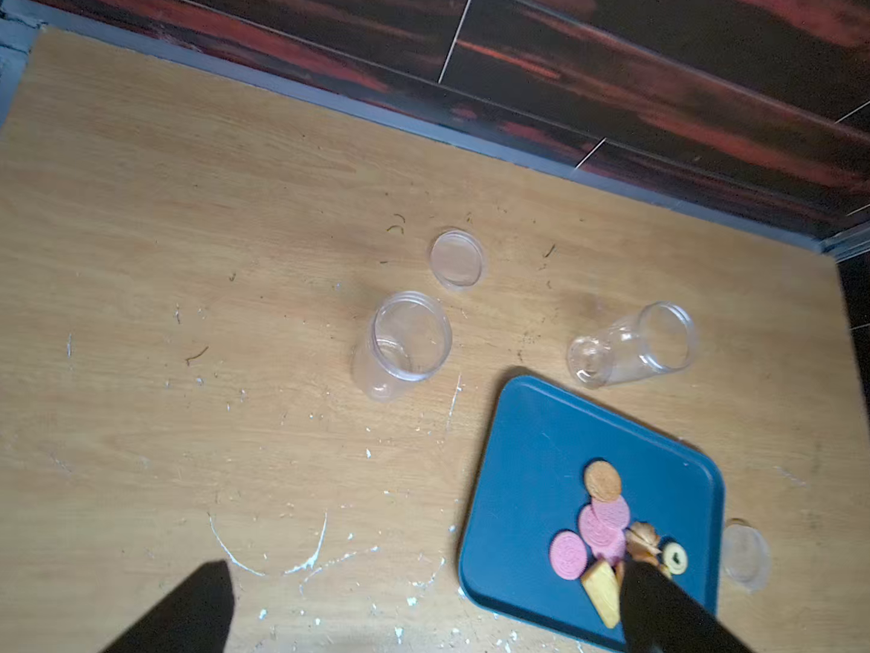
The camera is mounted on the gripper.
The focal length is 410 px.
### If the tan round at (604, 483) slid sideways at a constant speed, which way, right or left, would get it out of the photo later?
Left.

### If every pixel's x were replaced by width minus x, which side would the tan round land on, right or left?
Left.

